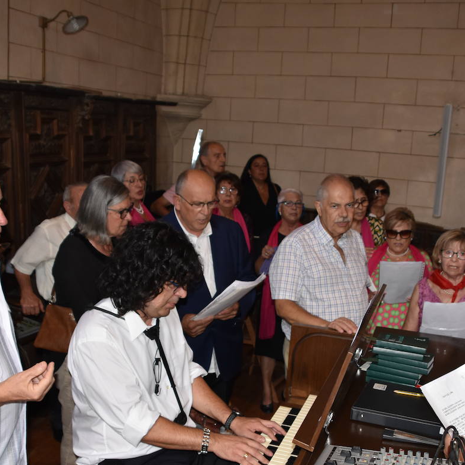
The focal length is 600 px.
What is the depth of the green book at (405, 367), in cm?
238.3
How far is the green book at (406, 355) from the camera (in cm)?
242.0
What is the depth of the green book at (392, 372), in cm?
238.7
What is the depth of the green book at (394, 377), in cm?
238.3
